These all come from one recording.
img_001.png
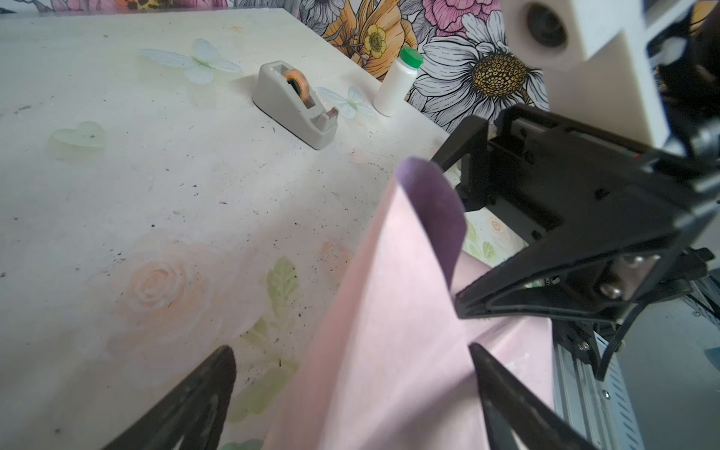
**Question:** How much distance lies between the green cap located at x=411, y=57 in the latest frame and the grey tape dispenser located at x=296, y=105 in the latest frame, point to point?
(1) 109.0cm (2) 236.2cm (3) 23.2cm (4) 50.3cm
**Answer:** (3)

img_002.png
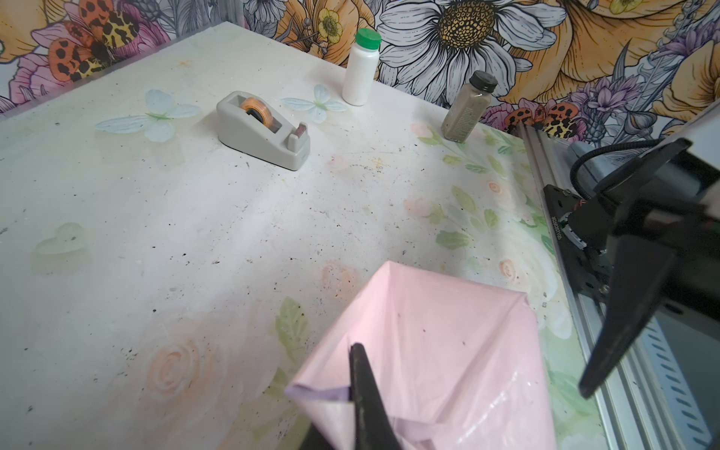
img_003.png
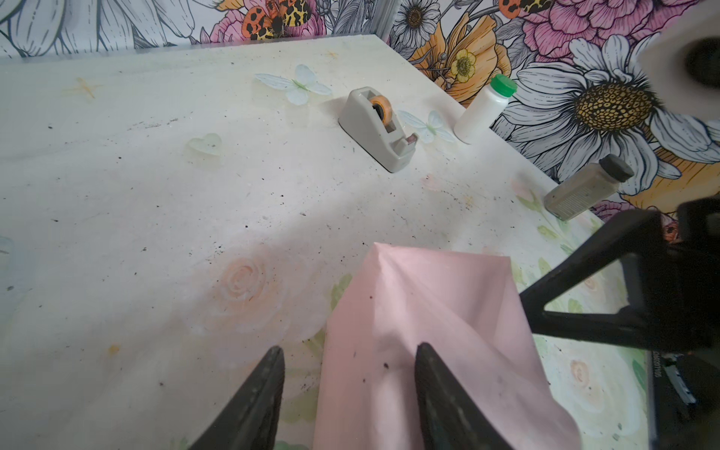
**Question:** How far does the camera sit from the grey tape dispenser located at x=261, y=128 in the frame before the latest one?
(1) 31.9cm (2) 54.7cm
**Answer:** (1)

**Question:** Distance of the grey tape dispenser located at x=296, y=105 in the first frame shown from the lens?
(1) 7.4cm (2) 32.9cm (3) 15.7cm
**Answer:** (2)

